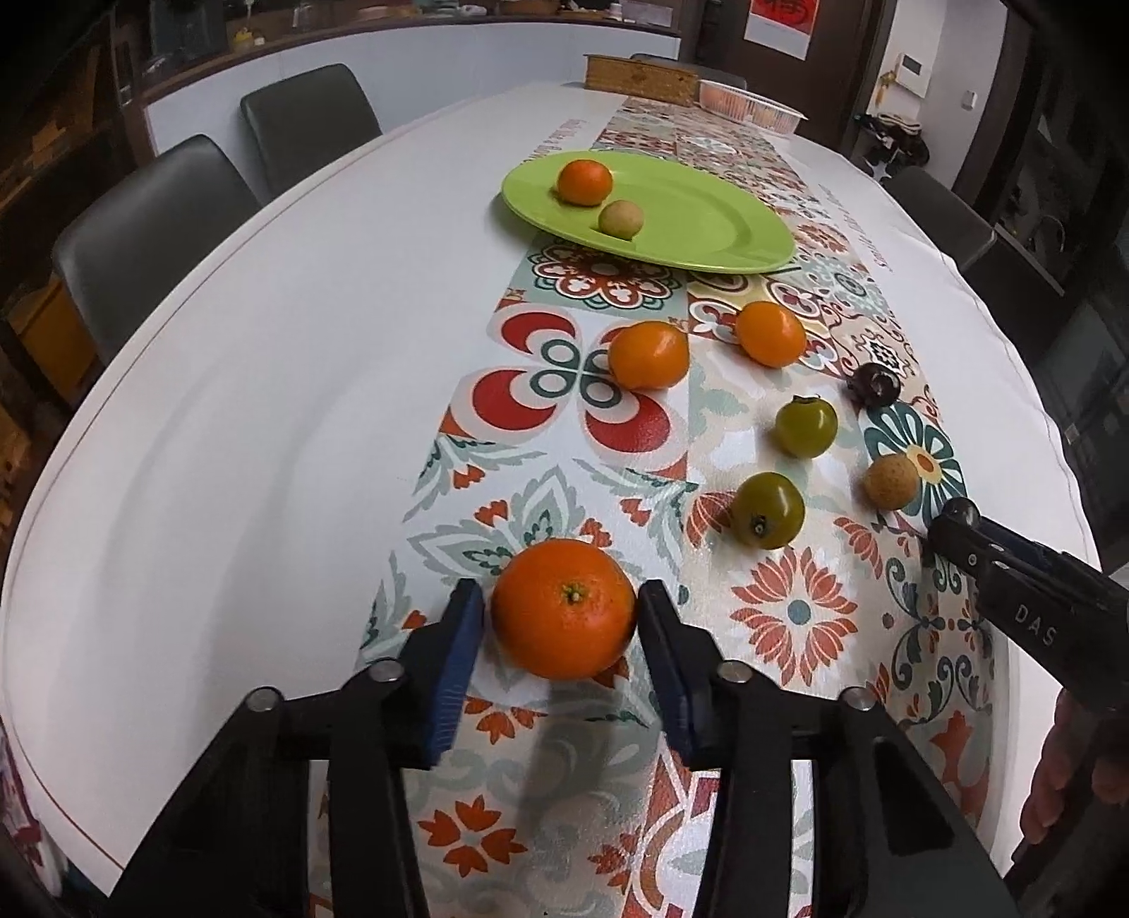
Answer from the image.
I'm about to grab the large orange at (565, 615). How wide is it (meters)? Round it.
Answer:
About 0.04 m
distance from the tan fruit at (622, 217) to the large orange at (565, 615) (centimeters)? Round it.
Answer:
About 24 cm
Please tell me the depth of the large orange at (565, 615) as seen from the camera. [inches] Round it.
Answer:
About 4 in
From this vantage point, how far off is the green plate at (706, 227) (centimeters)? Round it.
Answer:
About 27 cm
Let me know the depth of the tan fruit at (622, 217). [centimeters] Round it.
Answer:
About 23 cm
